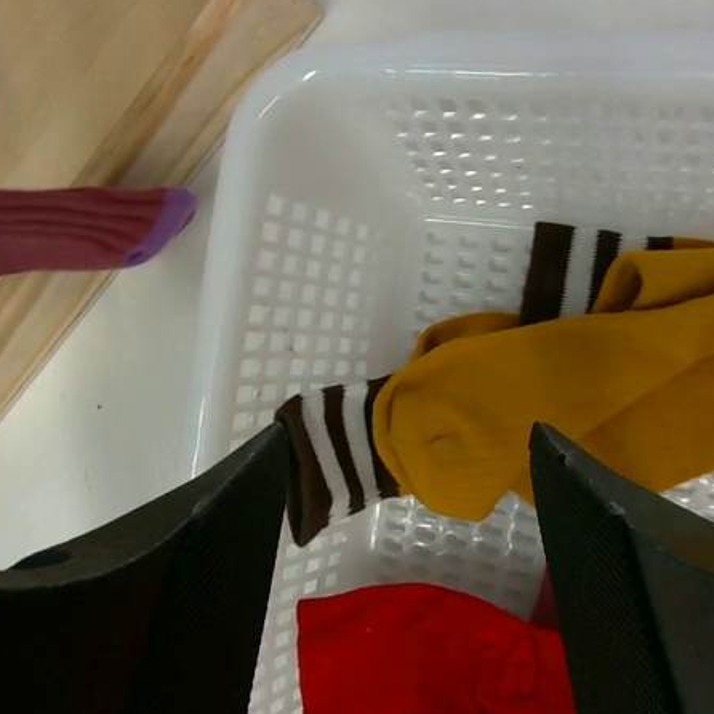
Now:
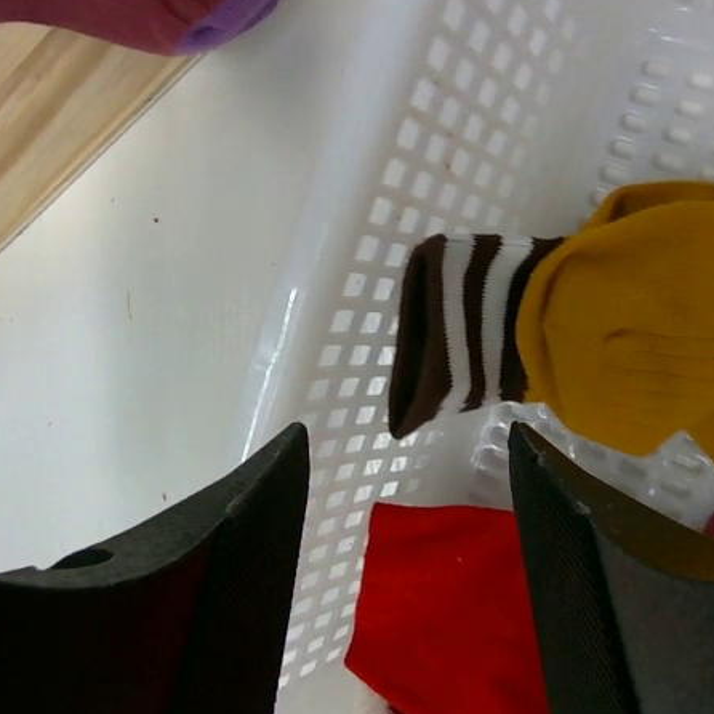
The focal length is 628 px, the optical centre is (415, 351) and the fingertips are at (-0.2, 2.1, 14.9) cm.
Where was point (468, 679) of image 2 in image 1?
out of view
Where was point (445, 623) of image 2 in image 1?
[368, 683]
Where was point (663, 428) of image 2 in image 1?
[489, 498]
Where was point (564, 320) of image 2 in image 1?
[400, 435]
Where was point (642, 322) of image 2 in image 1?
[452, 426]
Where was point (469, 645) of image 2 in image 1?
[387, 697]
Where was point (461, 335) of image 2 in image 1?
[332, 459]
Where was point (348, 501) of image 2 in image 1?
[276, 603]
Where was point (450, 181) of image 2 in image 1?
[296, 357]
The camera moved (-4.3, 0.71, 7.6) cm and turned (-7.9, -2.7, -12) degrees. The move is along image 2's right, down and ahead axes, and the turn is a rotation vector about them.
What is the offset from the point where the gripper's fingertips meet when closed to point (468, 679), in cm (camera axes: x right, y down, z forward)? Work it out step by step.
Same point in image 1: out of view, so can't triangulate
Depth by eye: about 20.0 cm
Right of the camera = (x - centre x) * depth / focal length = (468 - 415) * 20.0 / 628 = 1.7 cm
Down from the camera = (y - centre y) * depth / focal length = (679 - 351) * 20.0 / 628 = 10.4 cm
From the fingertips = (right, down, depth) - fingertips = (1.7, 10.4, 20.0) - (-0.2, 2.1, 14.9) = (1.9, 8.3, 5.1) cm
Is that point where the fingertips would close? no
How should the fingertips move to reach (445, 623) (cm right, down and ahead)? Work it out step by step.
Same point in image 1: (368, 683)
Lens distortion: small
Without the rotation = (368, 683) rotated by (7.9, 2.7, 12) degrees = (344, 566)
Disparity in x = 344 - 445 = -101 px
Pixels from centre = 344 - 415 = -71 px
Depth = (focal length * move right - pixels from centre * move ahead) / disparity = (628 * (-4.3) - (-71) * 7.6) / (-101) = (-2700.4 - (-539.6)) / (-101) = -2160.8 / (-101) = 21.4 cm
Right of the camera = (x - centre x) * depth / focal length = (445 - 415) * 21.4 / 628 = 1.0 cm
Down from the camera = (y - centre y) * depth / focal length = (623 - 351) * 21.4 / 628 = 9.3 cm
From the fingertips = (right, down, depth) - fingertips = (1.0, 9.3, 21.4) - (-0.2, 2.1, 14.9) = (1.2, 7.2, 6.5) cm
Is that point where the fingertips would close? no
